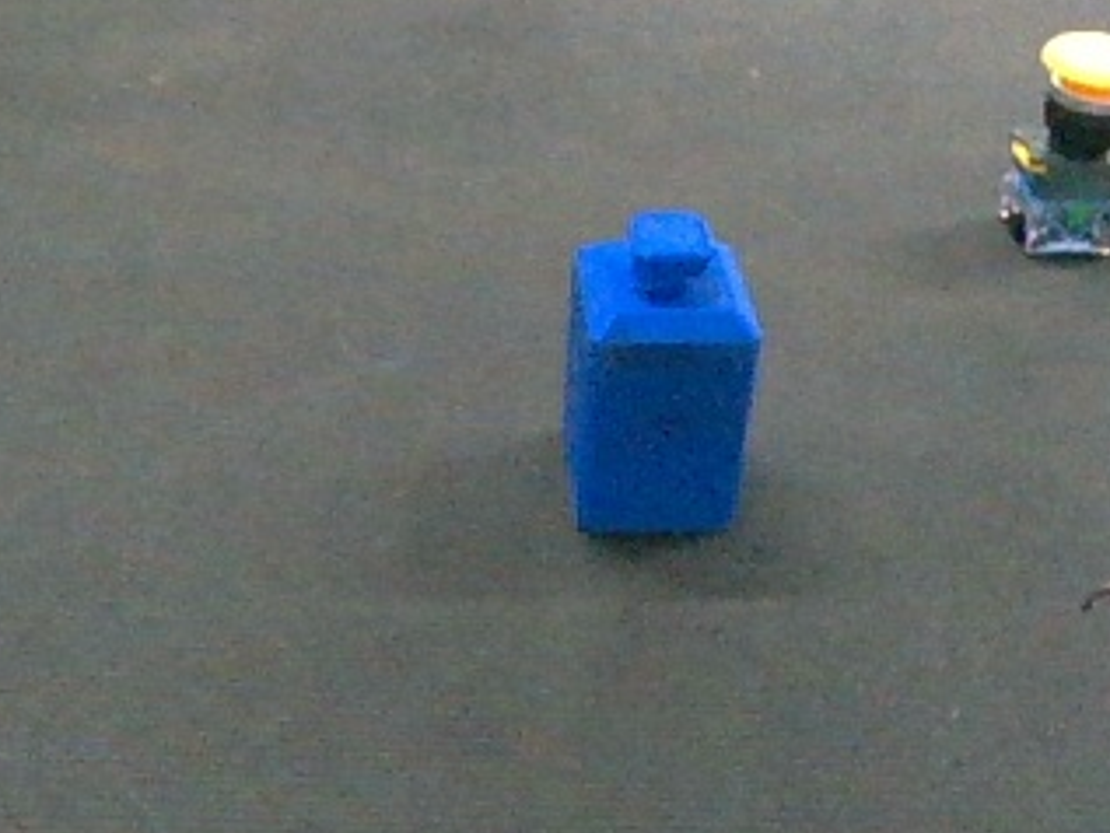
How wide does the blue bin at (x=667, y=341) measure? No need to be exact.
5 cm.
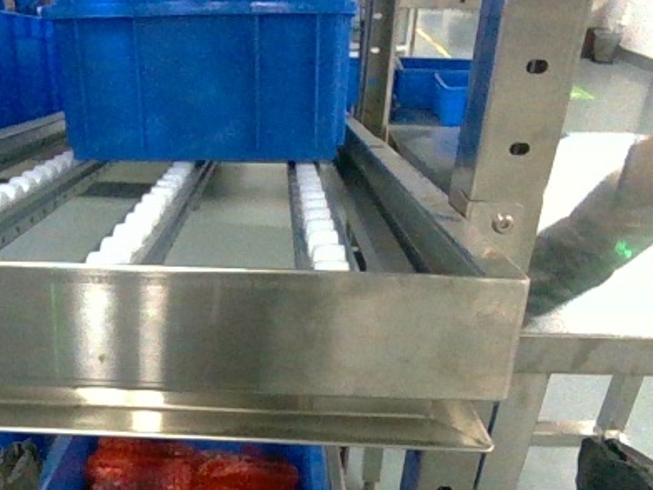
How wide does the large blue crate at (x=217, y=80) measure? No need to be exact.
16 cm.
